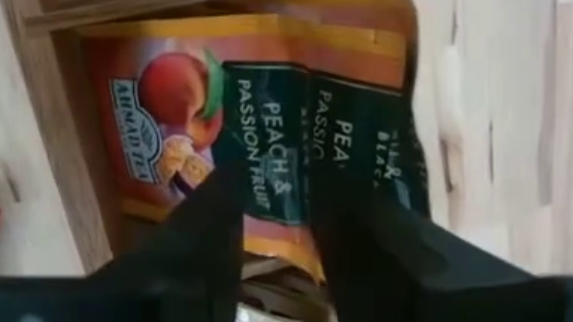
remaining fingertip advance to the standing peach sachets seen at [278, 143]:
0.7 centimeters
